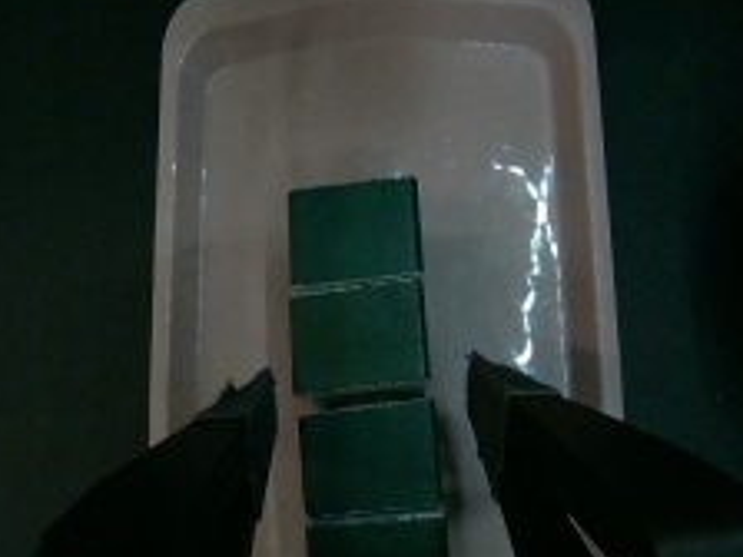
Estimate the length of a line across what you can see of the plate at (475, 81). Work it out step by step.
Actual size ~ 16.4 cm
Opposite edges: (154, 354), (615, 354)
Apparent size = 615 - 154 = 461 px
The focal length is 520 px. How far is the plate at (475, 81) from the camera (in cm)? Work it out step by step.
Depth = focal length * actual size / apparent size = 520 * 16.4 / 461 = 18.5 cm
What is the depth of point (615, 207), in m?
0.196
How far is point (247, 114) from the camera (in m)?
0.207
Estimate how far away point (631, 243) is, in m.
0.194
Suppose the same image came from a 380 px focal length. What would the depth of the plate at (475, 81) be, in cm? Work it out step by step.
Depth = focal length * actual size / apparent size = 380 * 16.4 / 461 = 13.5 cm
